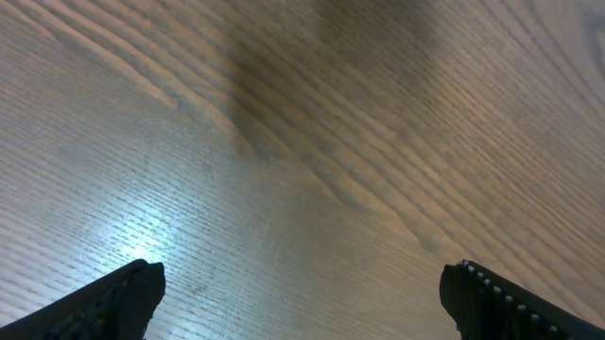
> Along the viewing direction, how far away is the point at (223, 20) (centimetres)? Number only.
20.7
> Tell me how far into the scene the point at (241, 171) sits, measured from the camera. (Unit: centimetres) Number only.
22.3
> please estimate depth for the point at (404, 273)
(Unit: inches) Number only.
10.4
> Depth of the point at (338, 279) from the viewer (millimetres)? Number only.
251
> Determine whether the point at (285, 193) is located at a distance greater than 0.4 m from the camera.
no
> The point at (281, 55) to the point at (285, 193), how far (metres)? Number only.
0.100
